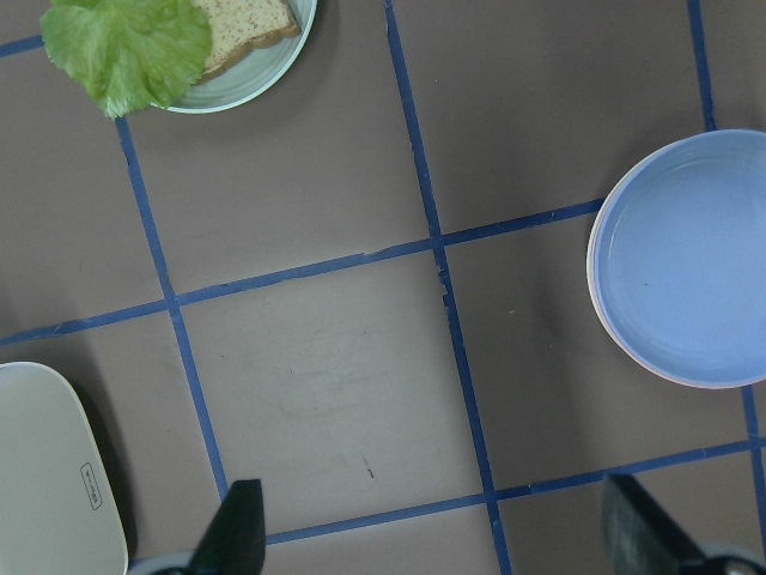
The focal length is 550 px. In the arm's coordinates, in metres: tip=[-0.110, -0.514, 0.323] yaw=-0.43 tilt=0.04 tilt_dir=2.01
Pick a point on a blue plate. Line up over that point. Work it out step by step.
Blue plate: pixel (676, 248)
Where the gripper would land: (413, 320)
Offset right in the picture ≈ 0.225 m
Offset up in the picture ≈ 0.059 m
Picture right, in the arm's axes = (cos(yaw), sin(yaw)) = (cos(-0.43), sin(-0.43)) = (0.909, -0.417)
Picture up, in the arm's axes = (-sin(yaw), cos(yaw)) = (0.417, 0.909)
Move = offset right × picture right + offset up × picture up = 0.225 × (0.909, -0.417) + 0.059 × (0.417, 0.909) = (0.229, -0.040) m
Target = tip + move = (-0.110, -0.514) + (0.229, -0.040) = (0.119, -0.554) m
Length of the move = √(0.229² + (-0.040)²) = 0.232 m
Already lined up (within 0.02 m)? 0.232 ≥ 0.02, so no
